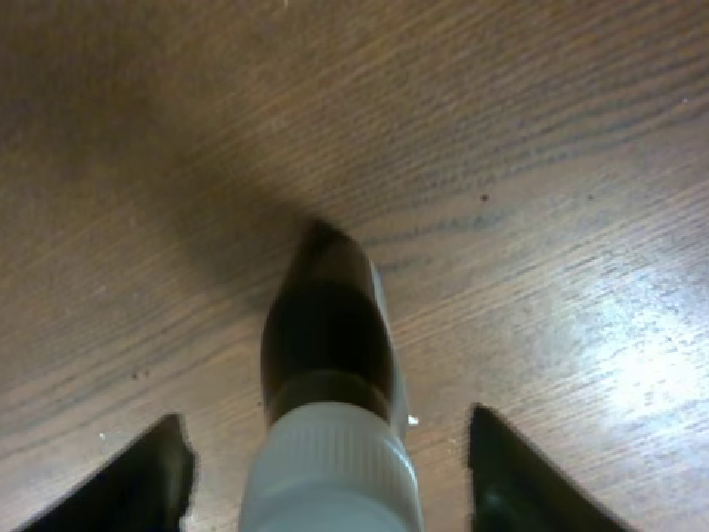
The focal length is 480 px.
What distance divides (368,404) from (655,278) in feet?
0.45

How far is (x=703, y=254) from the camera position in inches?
6.95

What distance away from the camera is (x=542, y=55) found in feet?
0.51

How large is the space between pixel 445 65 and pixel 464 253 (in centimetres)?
6.3

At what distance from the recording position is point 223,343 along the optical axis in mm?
184

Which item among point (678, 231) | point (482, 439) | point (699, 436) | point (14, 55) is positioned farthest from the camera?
point (699, 436)

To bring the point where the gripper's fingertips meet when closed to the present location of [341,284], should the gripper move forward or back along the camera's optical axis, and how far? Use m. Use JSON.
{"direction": "forward", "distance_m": 0.027}

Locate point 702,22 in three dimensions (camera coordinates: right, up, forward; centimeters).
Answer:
(10.5, 7.4, 15.5)

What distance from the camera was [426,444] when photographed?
7.82 inches

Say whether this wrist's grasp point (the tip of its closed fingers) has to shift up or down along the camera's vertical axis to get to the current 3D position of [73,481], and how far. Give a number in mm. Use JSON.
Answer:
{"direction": "down", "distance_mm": 63}

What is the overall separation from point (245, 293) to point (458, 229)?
81 mm

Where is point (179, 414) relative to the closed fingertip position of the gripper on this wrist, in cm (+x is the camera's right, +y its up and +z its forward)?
(-6.3, -2.7, 9.9)

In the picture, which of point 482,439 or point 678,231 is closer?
point 482,439

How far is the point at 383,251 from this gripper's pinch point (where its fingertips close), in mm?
91

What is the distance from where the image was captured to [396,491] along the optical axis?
0.238 feet

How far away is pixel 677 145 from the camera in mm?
165

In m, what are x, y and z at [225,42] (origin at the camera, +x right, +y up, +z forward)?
(-0.042, 0.073, 0.152)

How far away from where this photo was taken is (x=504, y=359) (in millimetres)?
187

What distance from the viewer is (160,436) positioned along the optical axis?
0.08 m

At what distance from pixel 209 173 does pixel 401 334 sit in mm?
92

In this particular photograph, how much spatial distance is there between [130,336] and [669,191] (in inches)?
7.92

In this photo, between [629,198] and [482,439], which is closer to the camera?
[482,439]

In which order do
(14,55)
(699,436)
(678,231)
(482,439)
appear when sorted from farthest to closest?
(699,436) > (678,231) > (14,55) > (482,439)

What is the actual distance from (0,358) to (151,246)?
0.09 meters

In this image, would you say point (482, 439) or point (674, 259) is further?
point (674, 259)

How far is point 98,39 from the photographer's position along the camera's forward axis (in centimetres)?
15.1

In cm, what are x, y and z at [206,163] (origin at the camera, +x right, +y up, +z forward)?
(-5.2, 3.6, 16.4)
